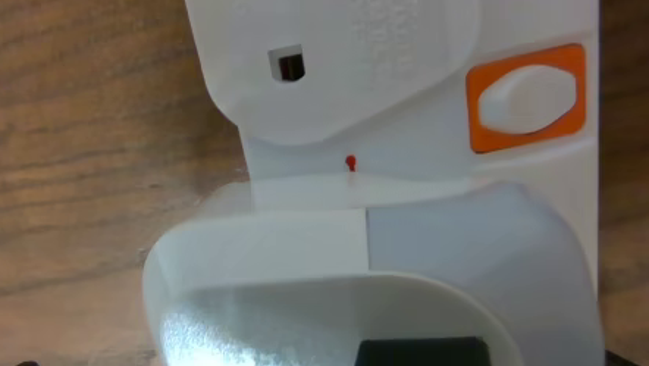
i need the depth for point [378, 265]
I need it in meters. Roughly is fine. 0.06 m.
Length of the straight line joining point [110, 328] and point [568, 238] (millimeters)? 133 mm.
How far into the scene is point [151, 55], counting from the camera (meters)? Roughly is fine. 0.12 m.
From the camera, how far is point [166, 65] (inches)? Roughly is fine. 5 in.
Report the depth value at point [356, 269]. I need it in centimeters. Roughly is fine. 6 cm.
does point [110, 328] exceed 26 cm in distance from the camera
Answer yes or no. No.
